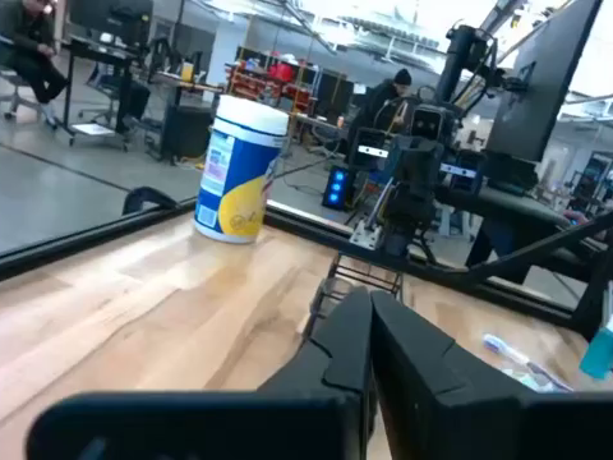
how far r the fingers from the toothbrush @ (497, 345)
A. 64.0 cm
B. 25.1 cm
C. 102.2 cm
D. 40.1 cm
D
